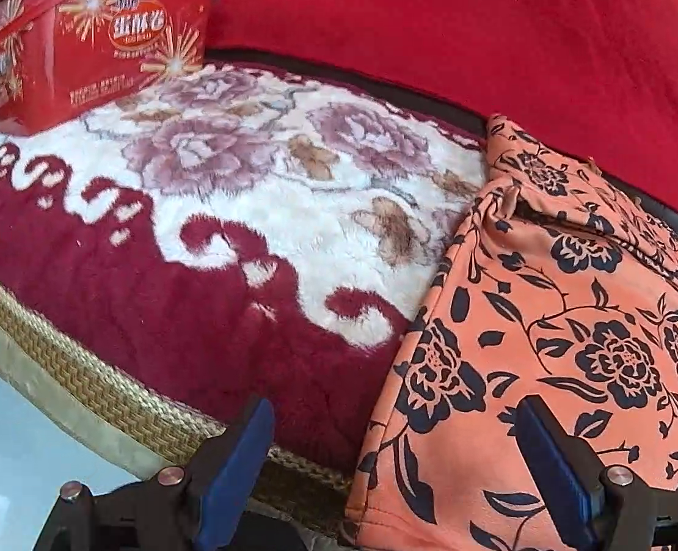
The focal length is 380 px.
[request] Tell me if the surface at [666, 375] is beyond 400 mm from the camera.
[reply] no
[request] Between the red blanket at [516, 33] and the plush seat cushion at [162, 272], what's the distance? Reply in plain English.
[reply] Taking depth into account, the red blanket at [516, 33] and the plush seat cushion at [162, 272] are 611 mm apart.
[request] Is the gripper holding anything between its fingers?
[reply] No, nothing is gripped.
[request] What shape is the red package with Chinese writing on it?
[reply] It is boxy, with flat sides.
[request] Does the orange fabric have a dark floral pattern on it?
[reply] Yes, it is printed with dark flowers and leaves.
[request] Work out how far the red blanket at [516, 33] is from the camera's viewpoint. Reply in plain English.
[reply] From the lens, the red blanket at [516, 33] is about 470 mm away.
